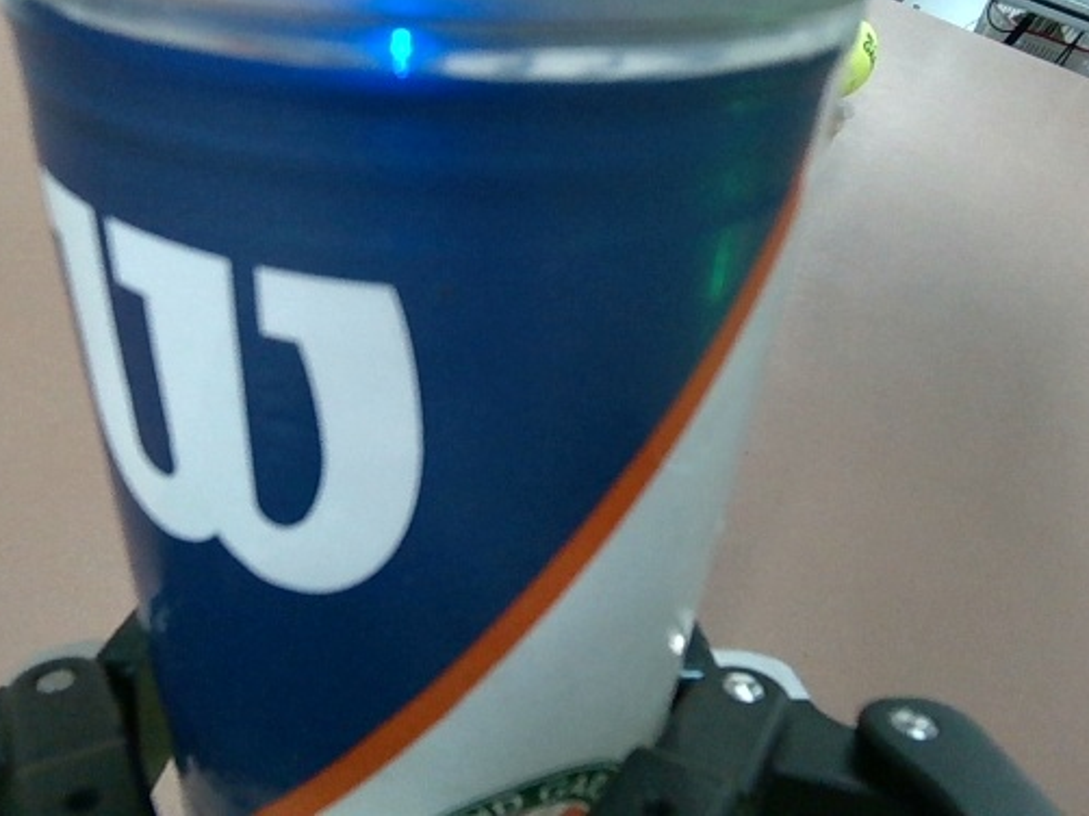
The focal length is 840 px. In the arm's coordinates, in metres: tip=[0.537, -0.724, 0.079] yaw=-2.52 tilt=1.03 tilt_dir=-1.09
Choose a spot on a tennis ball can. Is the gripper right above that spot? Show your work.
Tennis ball can: pixel (424, 166)
Where the gripper would land: (369, 794)
Offset right in the picture ≈ -0.019 m (measured parallel to the ground, though from here the point appears right of the landing spot)
Offset up in the picture ≈ -0.033 m (measured parallel to the ground, though from here the point appears above the landing spot)
Picture right, in the arm's axes = (cos(yaw), sin(yaw)) = (cos(-2.52), sin(-2.52)) = (-0.813, -0.582)
Picture up, in the arm's axes = (-sin(yaw), cos(yaw)) = (0.582, -0.813)
Move = offset right × picture right + offset up × picture up = -0.019 × (-0.813, -0.582) + (-0.033) × (0.582, -0.813) = (-0.004, 0.038) m
Target = tip + move = (0.537, -0.724) + (-0.004, 0.038) = (0.533, -0.686) m
Distance to move = √((-0.004)² + 0.038²) = 0.038 m
Lined up (within 0.02 m)? 0.038 ≥ 0.02, so no
